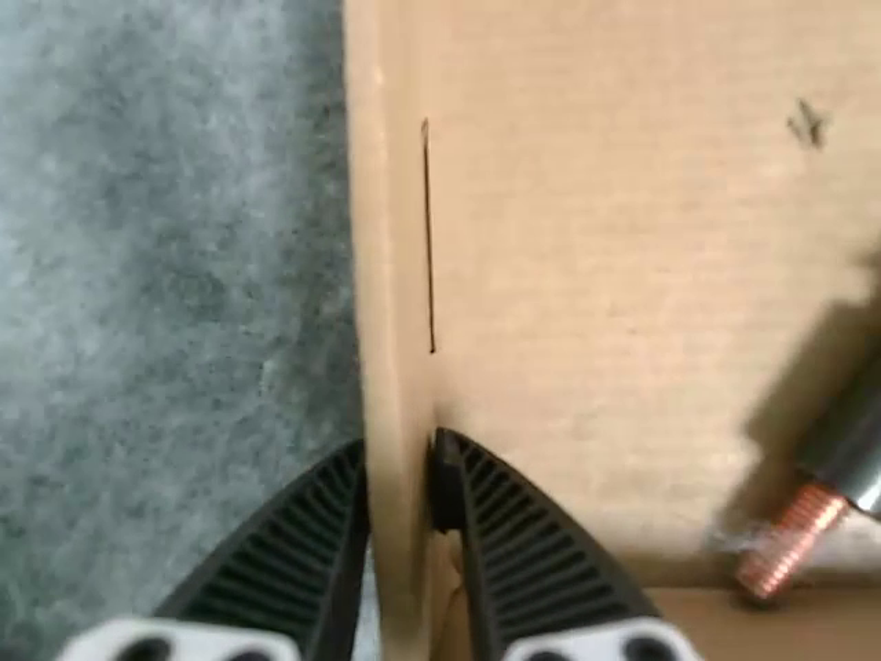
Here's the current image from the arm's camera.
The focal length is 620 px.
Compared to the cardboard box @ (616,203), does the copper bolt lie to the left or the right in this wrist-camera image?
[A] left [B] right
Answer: [B] right
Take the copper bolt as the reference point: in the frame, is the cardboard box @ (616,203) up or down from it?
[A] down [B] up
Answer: [B] up
